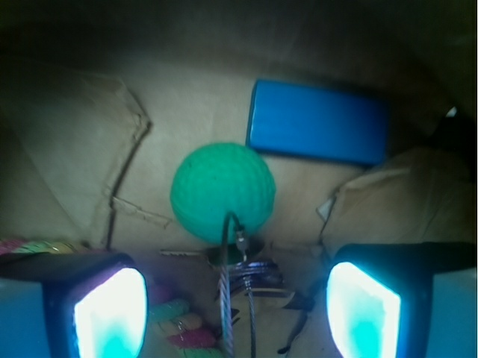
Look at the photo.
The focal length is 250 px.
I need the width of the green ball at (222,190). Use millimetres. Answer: Roughly 38mm.
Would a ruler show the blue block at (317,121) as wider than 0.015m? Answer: Yes.
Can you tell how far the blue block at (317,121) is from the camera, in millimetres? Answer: Roughly 104mm.
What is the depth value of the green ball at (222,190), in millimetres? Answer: Roughly 82mm.
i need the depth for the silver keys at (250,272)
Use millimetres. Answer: Roughly 90mm.
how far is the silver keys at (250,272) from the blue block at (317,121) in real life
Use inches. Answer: Roughly 3in.
